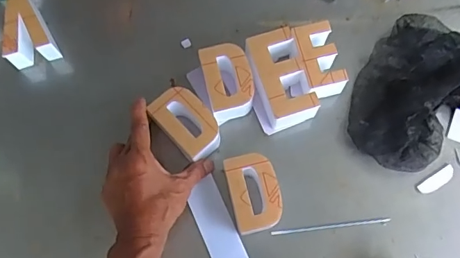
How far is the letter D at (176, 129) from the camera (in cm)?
53.4
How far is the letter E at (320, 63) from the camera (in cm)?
55.7
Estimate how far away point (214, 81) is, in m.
0.527
